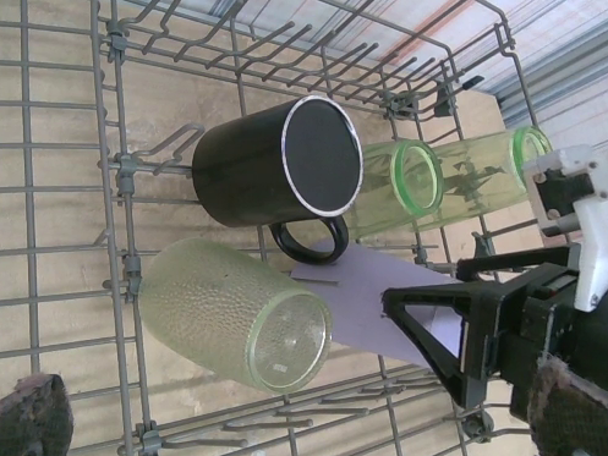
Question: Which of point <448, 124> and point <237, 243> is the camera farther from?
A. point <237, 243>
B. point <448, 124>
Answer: B

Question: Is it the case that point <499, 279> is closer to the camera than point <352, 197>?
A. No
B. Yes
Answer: A

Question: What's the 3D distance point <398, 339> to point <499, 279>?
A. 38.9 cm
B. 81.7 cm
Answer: A

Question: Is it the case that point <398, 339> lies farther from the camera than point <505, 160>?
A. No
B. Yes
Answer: A

